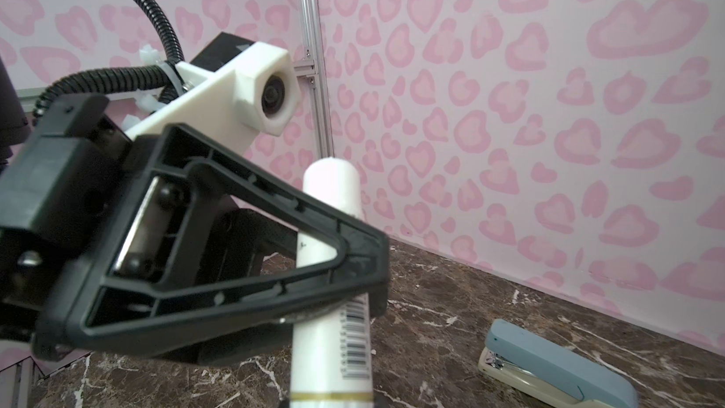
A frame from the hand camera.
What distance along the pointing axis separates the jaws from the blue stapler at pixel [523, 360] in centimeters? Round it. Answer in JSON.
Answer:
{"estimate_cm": 18}
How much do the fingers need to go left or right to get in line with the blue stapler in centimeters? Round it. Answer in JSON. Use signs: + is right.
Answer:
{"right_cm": 24}
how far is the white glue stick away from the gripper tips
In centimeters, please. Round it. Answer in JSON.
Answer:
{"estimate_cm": 2}
